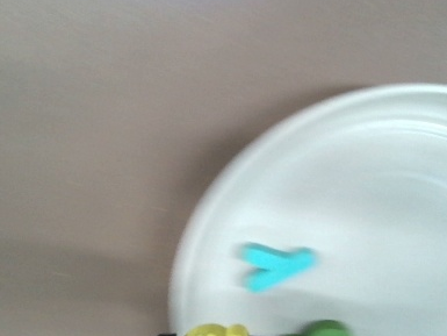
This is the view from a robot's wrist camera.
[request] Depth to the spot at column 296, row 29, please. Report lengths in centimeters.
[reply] It's 19.5 cm away.
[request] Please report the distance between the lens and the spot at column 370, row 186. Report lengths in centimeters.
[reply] Roughly 20.3 cm from the viewpoint.
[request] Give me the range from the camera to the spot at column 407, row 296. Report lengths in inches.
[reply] The depth is 8.5 in.
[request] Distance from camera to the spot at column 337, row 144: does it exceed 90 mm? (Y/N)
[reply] Y
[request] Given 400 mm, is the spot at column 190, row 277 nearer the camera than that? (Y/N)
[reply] Y
